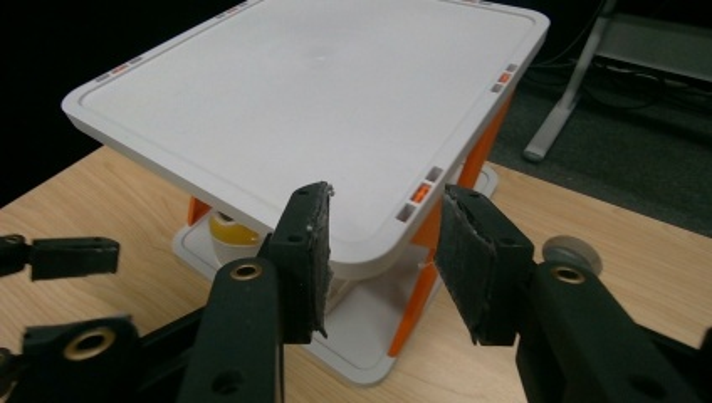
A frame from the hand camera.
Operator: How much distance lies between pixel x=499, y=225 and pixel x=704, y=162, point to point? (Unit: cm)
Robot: 166.0 cm
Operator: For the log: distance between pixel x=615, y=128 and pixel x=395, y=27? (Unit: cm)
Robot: 148.6 cm
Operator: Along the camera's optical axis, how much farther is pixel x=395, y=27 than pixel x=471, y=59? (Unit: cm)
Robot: 3.9 cm
